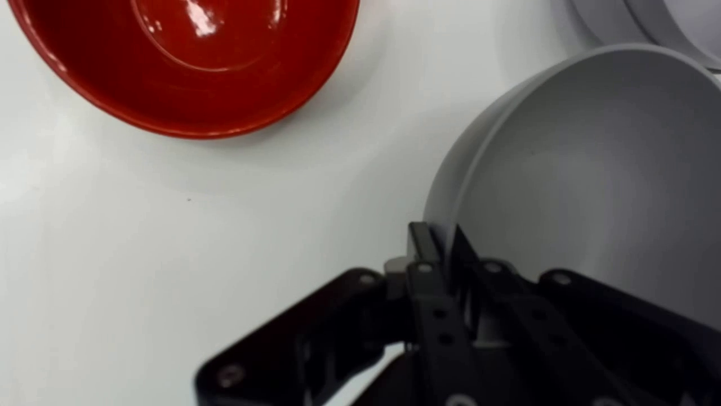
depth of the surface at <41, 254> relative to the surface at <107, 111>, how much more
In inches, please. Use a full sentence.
Along the optical axis, the surface at <41, 254> is offset behind the surface at <107, 111> by 2.3 in.
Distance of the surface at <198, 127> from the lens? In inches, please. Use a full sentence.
The z-distance from the camera to the surface at <198, 127> is 8.2 in.
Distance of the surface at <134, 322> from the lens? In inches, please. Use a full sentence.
The range from the camera to the surface at <134, 322> is 10.8 in.
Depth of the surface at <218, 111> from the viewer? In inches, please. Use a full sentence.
The surface at <218, 111> sits 9.0 in from the camera.
